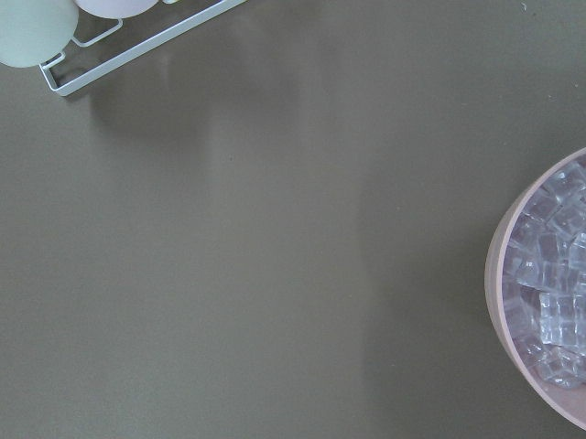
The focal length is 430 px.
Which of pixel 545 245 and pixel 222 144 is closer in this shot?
pixel 545 245

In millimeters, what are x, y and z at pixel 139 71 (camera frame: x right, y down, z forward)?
(-142, -139, 394)

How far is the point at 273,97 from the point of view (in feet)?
1.27

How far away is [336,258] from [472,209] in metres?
0.13

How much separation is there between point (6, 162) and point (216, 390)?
28.7 centimetres

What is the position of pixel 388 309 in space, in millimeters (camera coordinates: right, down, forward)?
(83, 77, 372)

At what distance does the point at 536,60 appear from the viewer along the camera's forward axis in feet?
1.24

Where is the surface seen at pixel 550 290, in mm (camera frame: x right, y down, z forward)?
(190, 51, 314)

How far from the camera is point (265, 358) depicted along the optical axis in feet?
1.23

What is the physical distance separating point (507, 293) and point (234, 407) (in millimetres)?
243

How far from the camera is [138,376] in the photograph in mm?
379

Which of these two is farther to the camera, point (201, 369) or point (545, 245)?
point (201, 369)

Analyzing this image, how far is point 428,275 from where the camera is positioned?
0.37 m

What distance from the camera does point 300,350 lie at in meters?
0.37

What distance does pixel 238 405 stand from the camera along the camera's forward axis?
373mm

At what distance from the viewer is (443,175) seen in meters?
0.38

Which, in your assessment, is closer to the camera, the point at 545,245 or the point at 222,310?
the point at 545,245

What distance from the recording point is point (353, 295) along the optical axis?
0.37m

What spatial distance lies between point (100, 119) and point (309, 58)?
0.657ft

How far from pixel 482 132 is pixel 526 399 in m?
0.23

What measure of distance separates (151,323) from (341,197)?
204 mm
